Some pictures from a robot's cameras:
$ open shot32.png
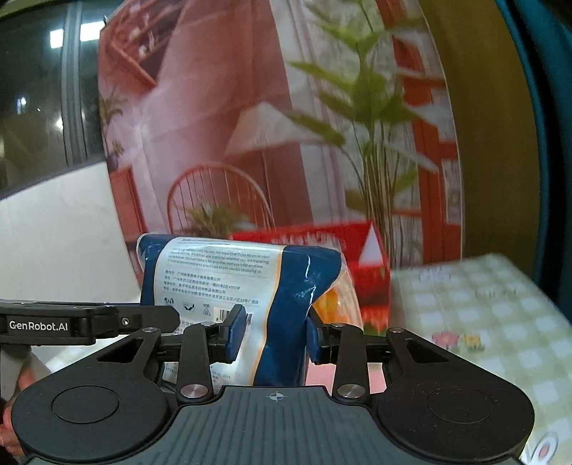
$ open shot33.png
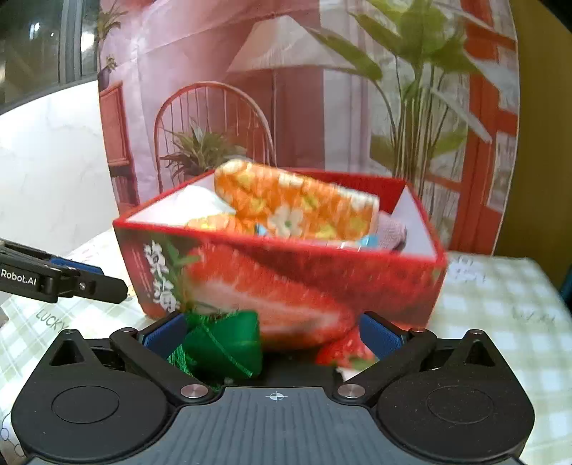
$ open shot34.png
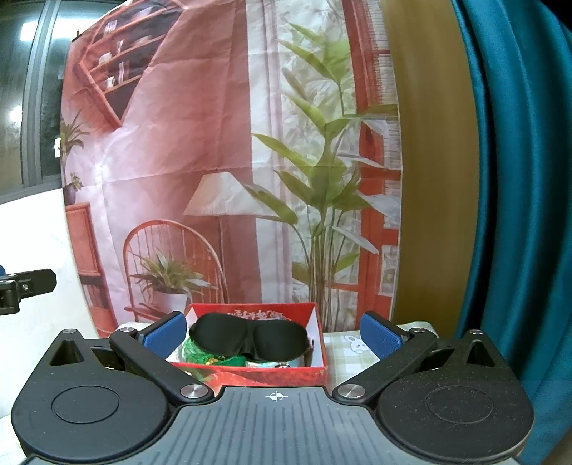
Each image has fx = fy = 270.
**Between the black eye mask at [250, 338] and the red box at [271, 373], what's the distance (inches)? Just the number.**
4.1

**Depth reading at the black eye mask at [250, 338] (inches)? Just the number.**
20.2

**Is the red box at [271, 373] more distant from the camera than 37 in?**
no

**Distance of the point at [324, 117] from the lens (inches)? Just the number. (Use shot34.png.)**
24.5

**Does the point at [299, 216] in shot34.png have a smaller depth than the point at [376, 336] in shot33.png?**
no

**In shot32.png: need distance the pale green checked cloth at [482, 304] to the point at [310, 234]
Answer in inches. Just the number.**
14.5

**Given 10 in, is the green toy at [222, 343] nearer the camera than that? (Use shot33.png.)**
yes

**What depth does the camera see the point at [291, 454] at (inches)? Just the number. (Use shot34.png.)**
1.5

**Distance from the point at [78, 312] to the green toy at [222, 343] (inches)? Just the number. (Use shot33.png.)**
10.4

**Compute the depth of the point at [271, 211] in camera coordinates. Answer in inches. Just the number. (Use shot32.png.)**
29.6

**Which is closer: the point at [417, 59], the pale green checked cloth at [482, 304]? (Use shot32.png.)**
pale green checked cloth at [482, 304]

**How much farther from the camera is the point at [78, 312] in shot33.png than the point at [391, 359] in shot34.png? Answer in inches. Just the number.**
9.2

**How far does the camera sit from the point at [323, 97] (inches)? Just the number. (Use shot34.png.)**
23.8

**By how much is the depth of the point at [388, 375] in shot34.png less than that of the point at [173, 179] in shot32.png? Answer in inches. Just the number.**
31.0

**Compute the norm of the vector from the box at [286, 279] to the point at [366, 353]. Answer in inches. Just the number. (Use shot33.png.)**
4.0

